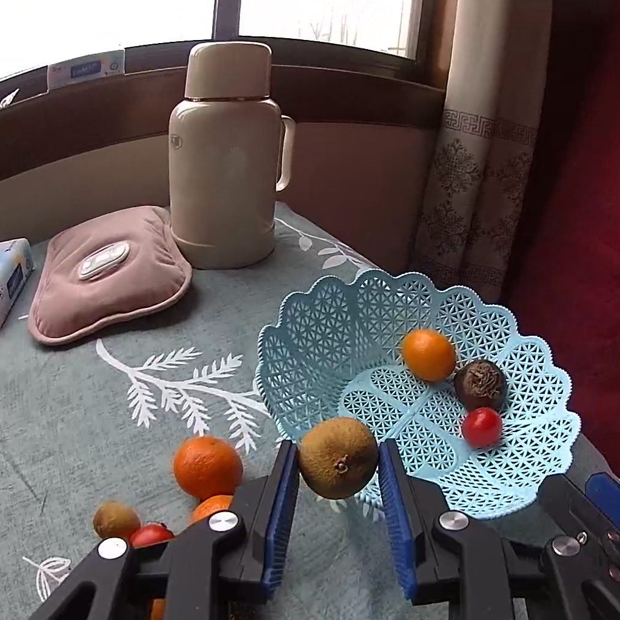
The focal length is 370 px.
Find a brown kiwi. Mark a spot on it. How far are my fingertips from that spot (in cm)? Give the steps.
Where the fingertips would meet: at (336, 453), depth ≈ 13.1 cm
Brown kiwi: at (337, 457), depth ≈ 11.3 cm
Forward = object depth - fingertip depth = 11.3 - 13.1 = -1.8 cm
Right of the fingertips ≈ 0.0 cm
Down from the fingertips ≈ -0.3 cm
Straight-line distance = √(forward² + right² + down²) = √((-1.8)² + 0.0² + (-0.3)²) = 1.8 cm
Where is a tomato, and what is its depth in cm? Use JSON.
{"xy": [482, 426], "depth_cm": 23.3}
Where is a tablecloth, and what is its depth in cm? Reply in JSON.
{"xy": [39, 416], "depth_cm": 21.3}
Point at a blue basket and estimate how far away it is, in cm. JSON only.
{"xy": [318, 331], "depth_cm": 28.2}
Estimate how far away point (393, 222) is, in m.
0.925
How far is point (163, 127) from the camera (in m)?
0.471
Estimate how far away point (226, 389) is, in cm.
26.5
